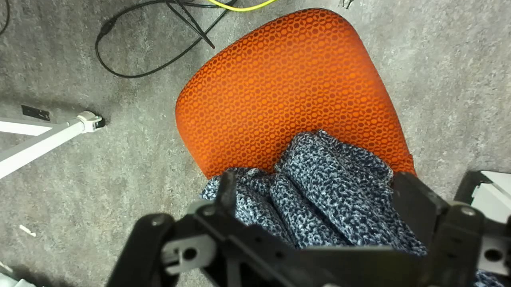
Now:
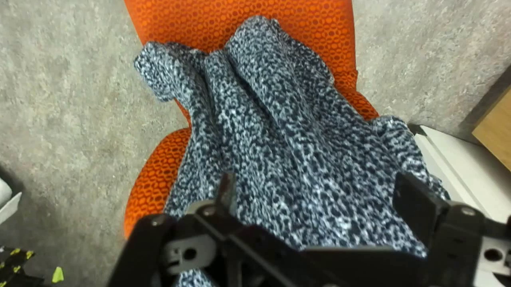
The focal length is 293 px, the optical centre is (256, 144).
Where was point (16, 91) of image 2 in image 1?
[83, 214]
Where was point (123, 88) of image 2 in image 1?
[177, 193]
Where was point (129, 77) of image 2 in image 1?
[181, 183]
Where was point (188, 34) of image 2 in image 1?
[243, 156]
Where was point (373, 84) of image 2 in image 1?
[418, 142]
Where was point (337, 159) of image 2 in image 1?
out of view
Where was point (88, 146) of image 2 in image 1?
hidden
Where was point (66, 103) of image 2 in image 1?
[127, 217]
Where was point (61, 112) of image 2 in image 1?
[123, 225]
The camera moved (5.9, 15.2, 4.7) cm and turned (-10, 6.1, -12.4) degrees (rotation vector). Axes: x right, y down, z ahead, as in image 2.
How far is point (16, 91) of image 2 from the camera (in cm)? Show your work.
Match in image 1: (83, 214)
Lens distortion: small
Without the rotation = (83, 214) rotated by (10, -6.1, 12.4) degrees = (35, 121)
Disparity in y = 121 - 91 = 30 px
Pixels from centre = 121 - 144 = -23 px
Depth = (focal length · move down - pixels from centre · move ahead) / disparity = (293 · 15.2 - (-23) · 4.7) / 30 = (4453.6 - (-108.1)) / 30 = 4561.7 / 30 = 152.1 cm
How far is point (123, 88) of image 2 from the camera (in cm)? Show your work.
Match in image 1: (177, 193)
Lens distortion: small
Without the rotation = (177, 193) rotated by (10, -6.1, 12.4) degrees = (140, 121)
Disparity in y = 121 - 88 = 33 px
Pixels from centre = 121 - 144 = -23 px
Depth = (focal length · move down - pixels from centre · move ahead) / disparity = (293 · 15.2 - (-23) · 4.7) / 33 = (4453.6 - (-108.1)) / 33 = 4561.7 / 33 = 138.2 cm
